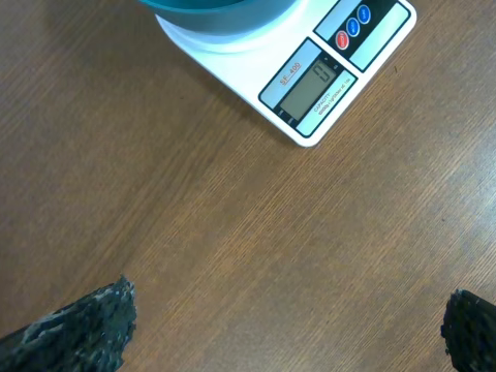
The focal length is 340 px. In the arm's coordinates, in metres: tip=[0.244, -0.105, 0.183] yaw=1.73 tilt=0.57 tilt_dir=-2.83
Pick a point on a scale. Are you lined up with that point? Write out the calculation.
Scale: pixel (298, 65)
Spot straight below the gripper: (315, 249)
Offset right in the picture ≈ -0.015 m
Offset up in the picture ≈ 0.154 m
Picture right, in the arm's axes = (cos(yaw), sin(yaw)) = (cos(1.73), sin(1.73)) = (-0.159, 0.987)
Picture up, in the arm's axes = (-sin(yaw), cos(yaw)) = (-0.987, -0.159)
Move = offset right × picture right + offset up × picture up = -0.015 × (-0.159, 0.987) + 0.154 × (-0.987, -0.159) = (-0.150, -0.039) m
Goal = tip + move = (0.244, -0.105) + (-0.150, -0.039) = (0.094, -0.144) m
Distance to move = √((-0.150)² + (-0.039)²) = 0.155 m
Lined up (within 0.02 m)? 0.155 ≥ 0.02, so no
